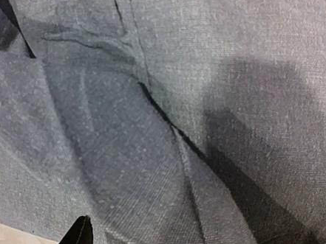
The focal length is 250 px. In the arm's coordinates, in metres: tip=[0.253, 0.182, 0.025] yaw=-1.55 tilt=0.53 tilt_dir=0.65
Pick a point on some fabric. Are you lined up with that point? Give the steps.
Fabric: at (136, 107)
Where the gripper would land: (142, 213)
Gap right in the image ≈ -0.001 m
Gap up in the image ≈ 0.049 m
Image right, in the arm's axes = (cos(yaw), sin(yaw)) = (cos(-1.55), sin(-1.55)) = (0.021, -1.000)
Image up, in the arm's axes = (-sin(yaw), cos(yaw)) = (1.000, 0.021)
Move = gap right × image right + gap up × image up = -0.001 × (0.021, -1.000) + 0.049 × (1.000, 0.021) = (0.049, 0.002) m
Target = tip + move = (0.253, 0.182) + (0.049, 0.002) = (0.302, 0.184) m
Length of the move = √(0.049² + 0.002²) = 0.049 m
Lined up (within 0.02 m)? 0.049 ≥ 0.02, so no
